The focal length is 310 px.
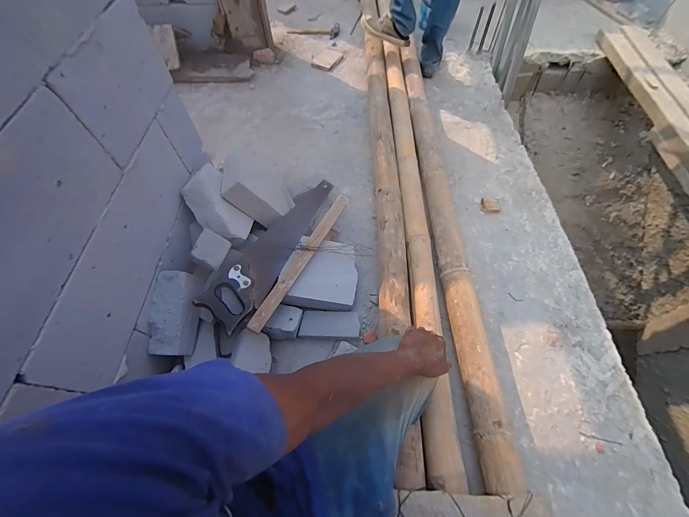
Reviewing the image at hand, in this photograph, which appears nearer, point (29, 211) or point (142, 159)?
point (29, 211)

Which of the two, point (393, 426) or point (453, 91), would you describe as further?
point (453, 91)

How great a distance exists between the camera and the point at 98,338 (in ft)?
1.990

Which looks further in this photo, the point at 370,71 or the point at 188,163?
the point at 370,71

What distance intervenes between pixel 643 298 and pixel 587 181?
0.725 meters

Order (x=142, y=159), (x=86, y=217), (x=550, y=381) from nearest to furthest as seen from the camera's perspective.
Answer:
1. (x=86, y=217)
2. (x=142, y=159)
3. (x=550, y=381)

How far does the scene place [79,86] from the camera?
21.52 inches

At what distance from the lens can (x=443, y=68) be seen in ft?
4.991

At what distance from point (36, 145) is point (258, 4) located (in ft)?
4.526

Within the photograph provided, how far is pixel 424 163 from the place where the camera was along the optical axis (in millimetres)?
1126

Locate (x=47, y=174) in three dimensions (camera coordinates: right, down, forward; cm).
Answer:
(-46.7, -13.3, 49.0)

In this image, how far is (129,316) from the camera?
0.682 meters

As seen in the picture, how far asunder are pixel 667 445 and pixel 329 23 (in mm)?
2872

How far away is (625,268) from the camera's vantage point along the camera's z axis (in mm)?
1782

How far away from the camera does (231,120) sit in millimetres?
1388

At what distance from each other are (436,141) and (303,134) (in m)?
0.561

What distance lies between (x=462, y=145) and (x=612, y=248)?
4.026ft

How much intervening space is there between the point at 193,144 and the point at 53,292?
0.588 meters

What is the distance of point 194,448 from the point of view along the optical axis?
0.204 m

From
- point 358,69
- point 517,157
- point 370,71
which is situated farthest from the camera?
point 358,69

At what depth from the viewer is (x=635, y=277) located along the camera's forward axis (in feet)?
5.823

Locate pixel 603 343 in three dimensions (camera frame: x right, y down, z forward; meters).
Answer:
(0.733, 0.242, 0.883)

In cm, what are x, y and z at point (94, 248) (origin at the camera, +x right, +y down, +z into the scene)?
(-46.8, -2.0, 58.3)
